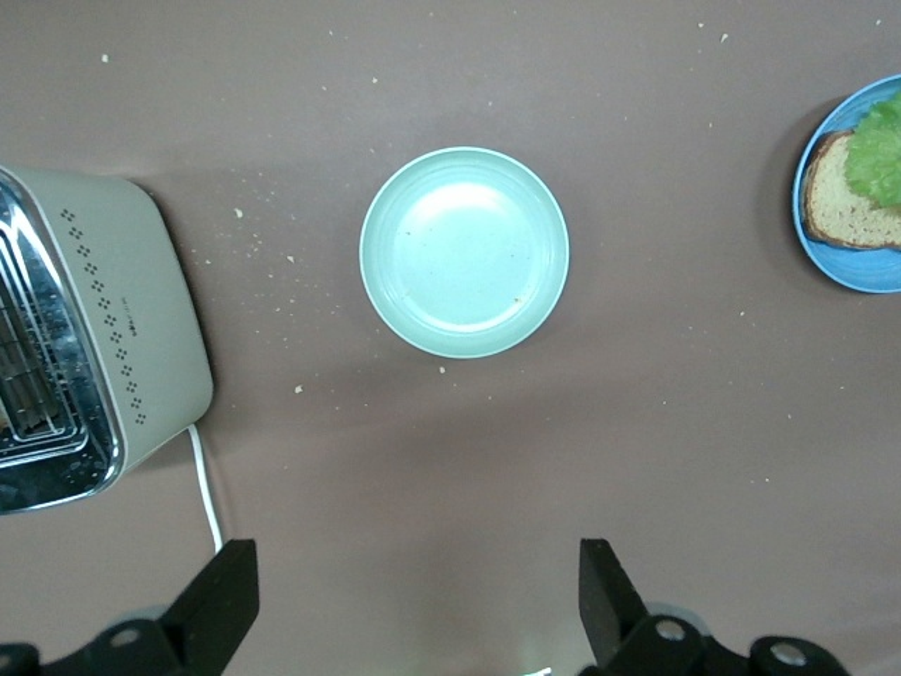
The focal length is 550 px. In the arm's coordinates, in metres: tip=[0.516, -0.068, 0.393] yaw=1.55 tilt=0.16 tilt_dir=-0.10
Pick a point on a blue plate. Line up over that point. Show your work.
Blue plate: at (465, 242)
Going straight down, the gripper lands at: (449, 309)
Gap right in the picture ≈ 0.017 m
Gap up in the picture ≈ 0.065 m
Picture right, in the arm's axes = (cos(yaw), sin(yaw)) = (cos(1.55), sin(1.55)) = (0.021, 1.000)
Picture up, in the arm's axes = (-sin(yaw), cos(yaw)) = (-1.000, 0.021)
Move = gap right × picture right + gap up × picture up = 0.017 × (0.021, 1.000) + 0.065 × (-1.000, 0.021) = (-0.065, 0.018) m
Target = tip + move = (0.516, -0.068) + (-0.065, 0.018) = (0.451, -0.050) m
Length of the move = √((-0.065)² + 0.018²) = 0.067 m
Lined up already (within 0.02 m)? 0.067 ≥ 0.02, so no
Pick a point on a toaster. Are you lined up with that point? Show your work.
Toaster: at (104, 366)
Going straight down, the gripper lands at: (449, 309)
Gap right in the picture ≈ -0.246 m
Gap up in the picture ≈ -0.005 m
Picture right, in the arm's axes = (cos(yaw), sin(yaw)) = (cos(1.55), sin(1.55)) = (0.021, 1.000)
Picture up, in the arm's axes = (-sin(yaw), cos(yaw)) = (-1.000, 0.021)
Move = gap right × picture right + gap up × picture up = -0.246 × (0.021, 1.000) + (-0.005) × (-1.000, 0.021) = (0.000, -0.246) m
Target = tip + move = (0.516, -0.068) + (0.000, -0.246) = (0.516, -0.314) m
Length of the move = √(0.000² + (-0.246)²) = 0.246 m
Lined up (within 0.02 m)? 0.246 ≥ 0.02, so no
